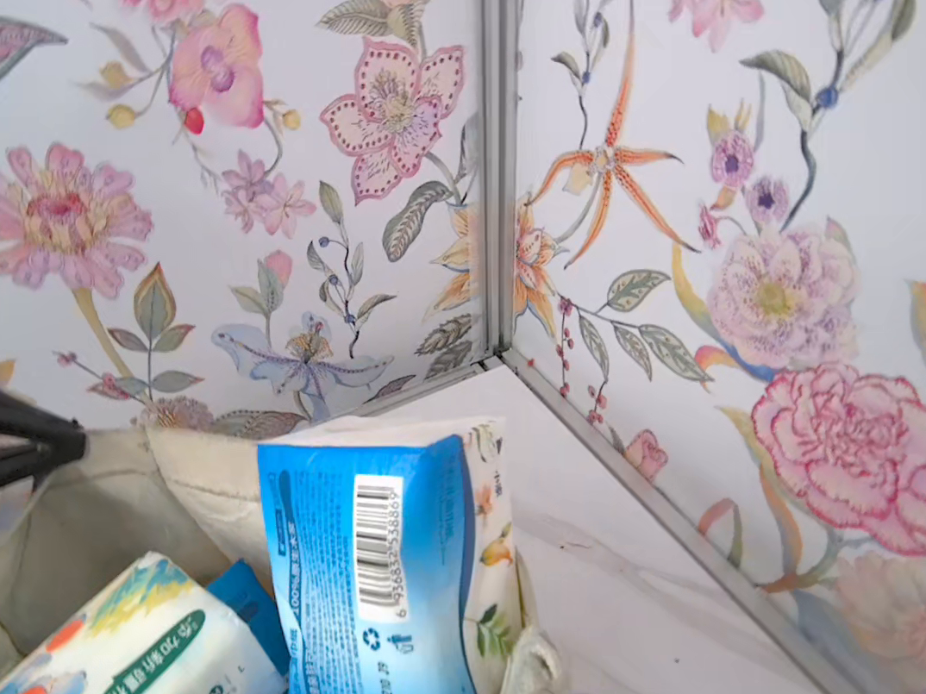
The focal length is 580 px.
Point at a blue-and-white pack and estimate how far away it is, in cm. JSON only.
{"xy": [385, 504], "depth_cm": 19.2}
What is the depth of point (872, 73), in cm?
33.2
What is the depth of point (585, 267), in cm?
62.7
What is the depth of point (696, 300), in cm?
50.6
